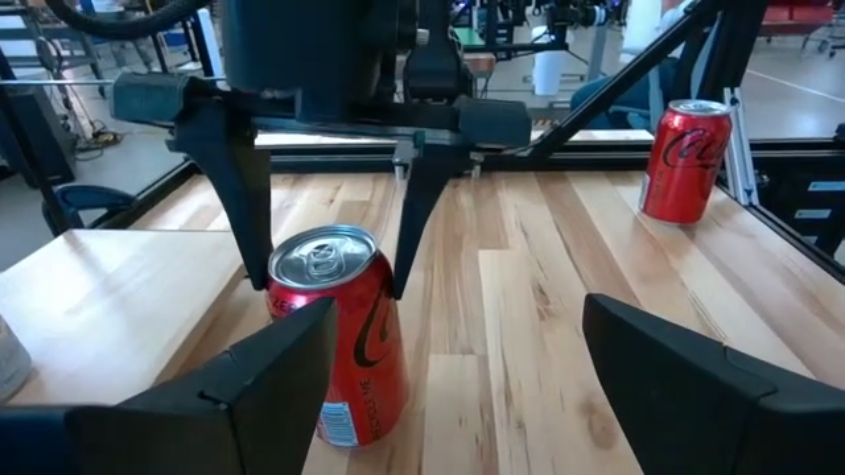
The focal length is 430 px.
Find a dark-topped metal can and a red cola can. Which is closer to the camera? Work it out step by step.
Dark-topped metal can: at (330, 263), depth ≈ 20.7 cm
Red cola can: at (693, 129), depth ≈ 41.4 cm
Comparison: 20.7 < 41.4
Closer: dark-topped metal can
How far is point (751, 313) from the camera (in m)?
0.35
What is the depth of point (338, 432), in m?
0.24
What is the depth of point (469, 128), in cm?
18.0
